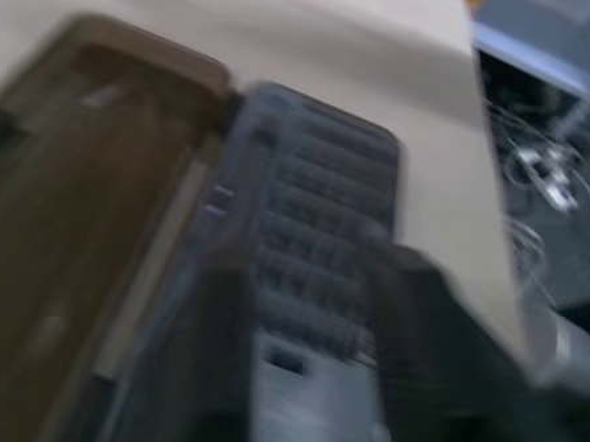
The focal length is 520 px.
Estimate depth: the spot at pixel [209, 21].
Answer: 290 millimeters.
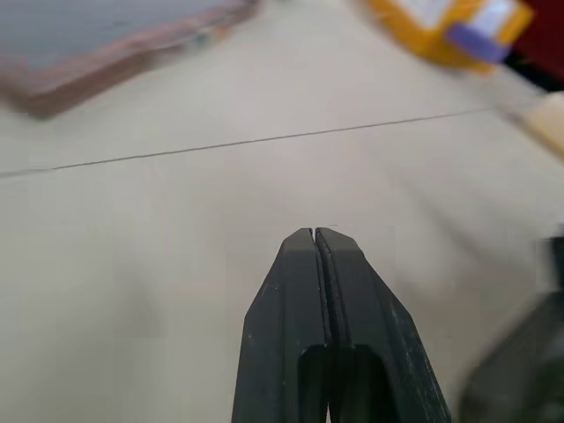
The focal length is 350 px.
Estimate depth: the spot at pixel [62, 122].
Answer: 200 millimeters.
